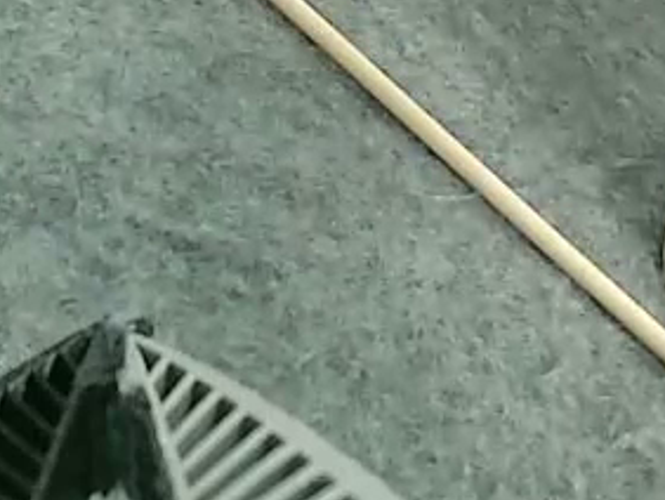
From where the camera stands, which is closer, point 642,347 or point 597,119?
point 642,347

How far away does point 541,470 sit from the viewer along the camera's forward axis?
0.753ft

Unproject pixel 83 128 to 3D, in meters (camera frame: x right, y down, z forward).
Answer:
(-0.052, -0.026, 0.219)

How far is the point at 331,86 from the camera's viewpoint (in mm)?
258

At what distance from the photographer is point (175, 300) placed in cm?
21.0

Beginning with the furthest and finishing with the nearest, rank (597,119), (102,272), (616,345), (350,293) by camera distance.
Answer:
(597,119)
(616,345)
(350,293)
(102,272)

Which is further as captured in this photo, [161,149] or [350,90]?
[350,90]

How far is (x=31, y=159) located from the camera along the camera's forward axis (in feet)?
0.690

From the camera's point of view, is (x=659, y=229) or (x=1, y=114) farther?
(x=659, y=229)

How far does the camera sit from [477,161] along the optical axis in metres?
0.261

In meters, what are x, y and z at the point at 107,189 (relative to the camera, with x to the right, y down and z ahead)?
(-0.046, -0.012, 0.215)

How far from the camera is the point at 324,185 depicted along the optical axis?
24.2 centimetres

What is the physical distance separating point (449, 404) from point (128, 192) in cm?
7.9

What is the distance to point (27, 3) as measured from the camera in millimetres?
229

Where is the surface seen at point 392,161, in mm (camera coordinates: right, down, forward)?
(14, -21, 255)

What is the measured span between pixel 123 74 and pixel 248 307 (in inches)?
2.38

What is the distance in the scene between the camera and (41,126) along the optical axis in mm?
215

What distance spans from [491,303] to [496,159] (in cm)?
4.2

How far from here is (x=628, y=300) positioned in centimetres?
26.4

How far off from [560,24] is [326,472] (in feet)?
0.770

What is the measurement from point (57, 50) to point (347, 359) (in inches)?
3.60

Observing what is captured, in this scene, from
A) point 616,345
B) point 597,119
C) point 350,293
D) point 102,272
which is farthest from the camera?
point 597,119

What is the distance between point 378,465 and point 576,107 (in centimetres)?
12.6
